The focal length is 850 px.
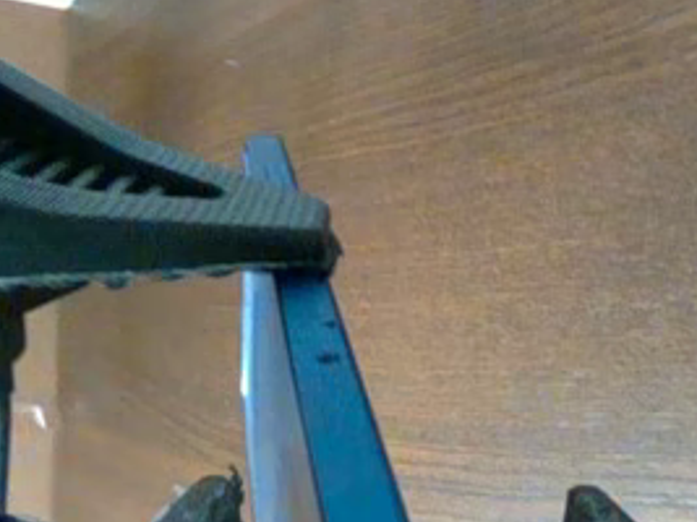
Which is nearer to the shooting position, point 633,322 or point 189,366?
point 633,322

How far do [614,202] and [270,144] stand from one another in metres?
0.170

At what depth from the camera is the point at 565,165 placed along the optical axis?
1.047 feet

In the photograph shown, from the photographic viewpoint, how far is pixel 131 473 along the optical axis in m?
0.683

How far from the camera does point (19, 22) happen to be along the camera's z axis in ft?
2.867

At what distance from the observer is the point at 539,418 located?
1.069 feet

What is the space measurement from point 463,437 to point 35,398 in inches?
23.65

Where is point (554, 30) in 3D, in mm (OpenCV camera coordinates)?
(82, -91, 325)

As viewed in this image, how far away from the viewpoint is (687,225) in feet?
0.895

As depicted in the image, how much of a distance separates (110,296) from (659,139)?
1.844 feet

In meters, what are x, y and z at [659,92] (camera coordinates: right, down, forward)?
(0.108, -0.058, 0.284)

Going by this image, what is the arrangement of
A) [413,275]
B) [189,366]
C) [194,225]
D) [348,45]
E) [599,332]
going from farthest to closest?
[189,366] > [348,45] > [413,275] > [599,332] > [194,225]

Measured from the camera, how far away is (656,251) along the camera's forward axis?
284 millimetres

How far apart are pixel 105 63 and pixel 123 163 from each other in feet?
2.342

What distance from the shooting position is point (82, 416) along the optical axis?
2.591 ft

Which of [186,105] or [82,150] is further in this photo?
[186,105]

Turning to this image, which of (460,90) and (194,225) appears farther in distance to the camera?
(460,90)

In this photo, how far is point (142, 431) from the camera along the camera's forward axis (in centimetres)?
66.7

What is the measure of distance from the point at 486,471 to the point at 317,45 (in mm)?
254

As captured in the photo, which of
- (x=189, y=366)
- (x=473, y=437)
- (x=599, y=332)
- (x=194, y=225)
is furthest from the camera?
(x=189, y=366)

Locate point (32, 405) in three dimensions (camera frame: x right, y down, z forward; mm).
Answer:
(-302, 138, 845)

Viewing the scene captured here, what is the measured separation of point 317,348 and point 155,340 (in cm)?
57.5

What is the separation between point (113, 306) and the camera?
0.739 metres
